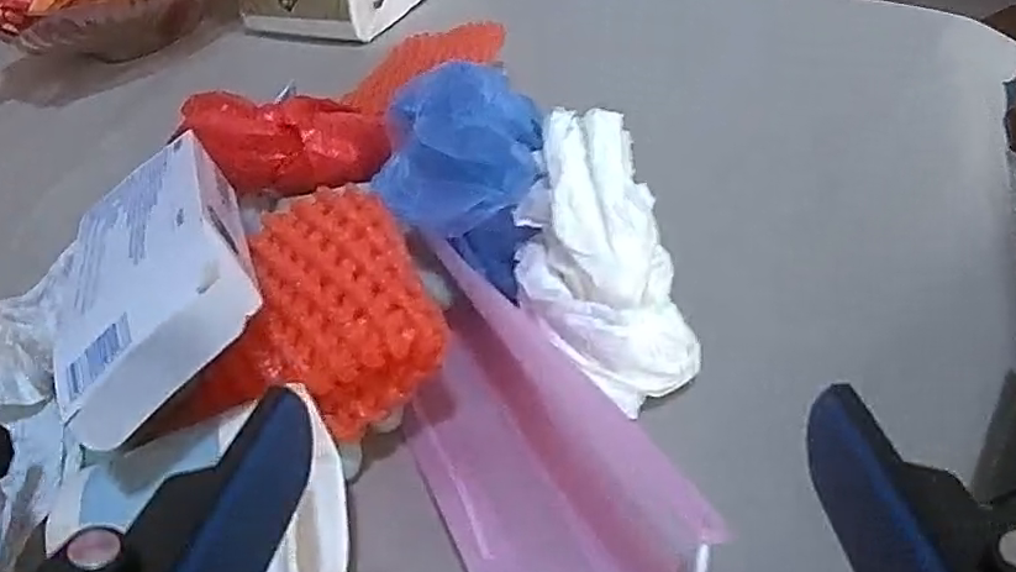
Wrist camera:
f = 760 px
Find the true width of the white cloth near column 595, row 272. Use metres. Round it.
0.05

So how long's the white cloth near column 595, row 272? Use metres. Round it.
0.09

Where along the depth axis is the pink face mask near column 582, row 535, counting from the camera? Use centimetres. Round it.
19

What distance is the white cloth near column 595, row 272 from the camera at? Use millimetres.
221

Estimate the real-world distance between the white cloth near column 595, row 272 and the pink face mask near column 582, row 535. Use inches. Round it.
3

